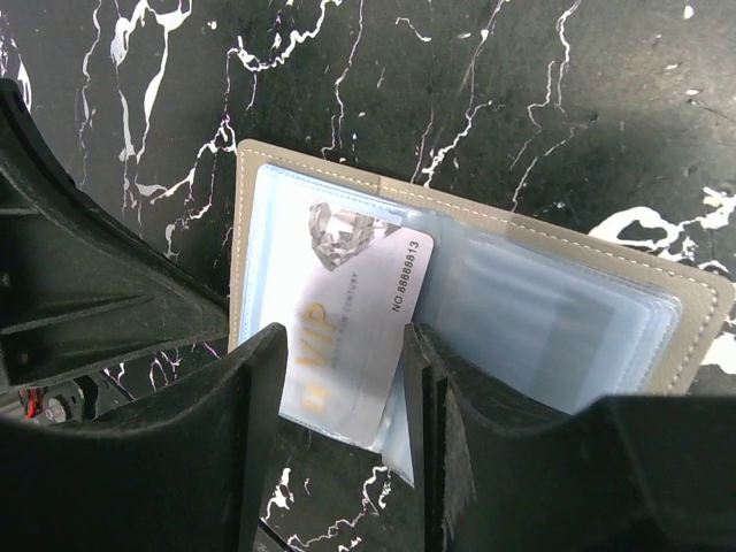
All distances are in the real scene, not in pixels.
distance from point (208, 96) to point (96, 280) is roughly 8.4 cm
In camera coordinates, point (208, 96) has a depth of 18.1 cm.
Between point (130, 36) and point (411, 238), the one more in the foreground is point (411, 238).
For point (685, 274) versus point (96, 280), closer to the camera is point (685, 274).
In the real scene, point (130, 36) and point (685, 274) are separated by 22.7 cm, point to point.
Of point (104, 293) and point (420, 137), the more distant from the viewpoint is point (104, 293).
